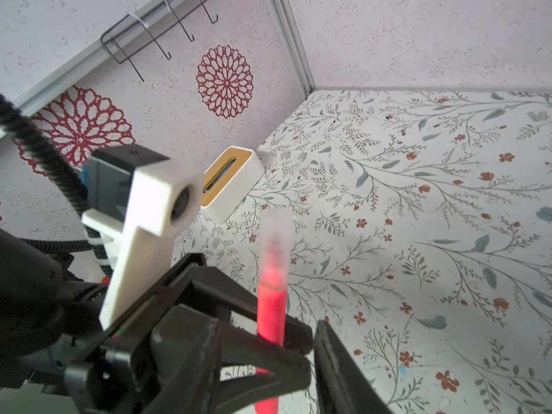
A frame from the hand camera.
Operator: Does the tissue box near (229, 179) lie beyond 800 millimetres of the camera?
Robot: no
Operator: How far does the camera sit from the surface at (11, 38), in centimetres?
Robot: about 38.2 centimetres
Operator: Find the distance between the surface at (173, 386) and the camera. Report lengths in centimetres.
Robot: about 6.2 centimetres
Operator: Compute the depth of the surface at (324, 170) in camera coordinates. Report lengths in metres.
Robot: about 0.487 metres
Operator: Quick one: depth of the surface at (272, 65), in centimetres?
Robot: about 69.5 centimetres
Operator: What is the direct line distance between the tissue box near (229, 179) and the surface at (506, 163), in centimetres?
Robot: about 46.9 centimetres
